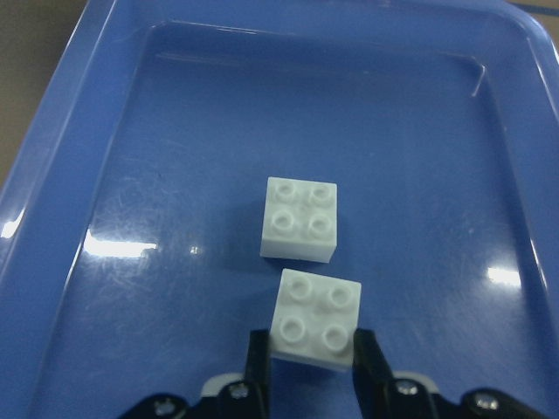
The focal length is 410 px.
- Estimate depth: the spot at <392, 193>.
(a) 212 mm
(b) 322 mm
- a
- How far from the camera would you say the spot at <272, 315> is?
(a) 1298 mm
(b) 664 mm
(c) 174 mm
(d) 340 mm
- c
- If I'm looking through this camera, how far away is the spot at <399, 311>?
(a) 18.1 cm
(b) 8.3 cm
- a
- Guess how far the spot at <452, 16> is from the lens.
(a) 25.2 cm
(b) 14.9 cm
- a
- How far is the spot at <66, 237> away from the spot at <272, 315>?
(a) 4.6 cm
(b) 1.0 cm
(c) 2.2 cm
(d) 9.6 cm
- d
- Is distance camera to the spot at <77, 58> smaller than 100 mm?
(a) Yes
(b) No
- b
